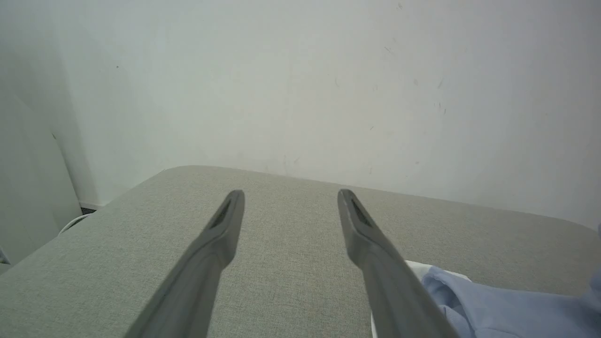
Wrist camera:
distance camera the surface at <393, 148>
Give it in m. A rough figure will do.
Roughly 0.68 m from the viewpoint.

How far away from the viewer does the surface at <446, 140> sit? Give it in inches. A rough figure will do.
26 in, roughly.

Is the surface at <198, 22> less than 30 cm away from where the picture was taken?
nope

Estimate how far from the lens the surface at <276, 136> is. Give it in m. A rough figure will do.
The depth is 0.72 m.

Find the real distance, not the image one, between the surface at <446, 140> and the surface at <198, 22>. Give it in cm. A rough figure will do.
I get 77 cm.

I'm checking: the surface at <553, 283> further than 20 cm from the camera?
yep

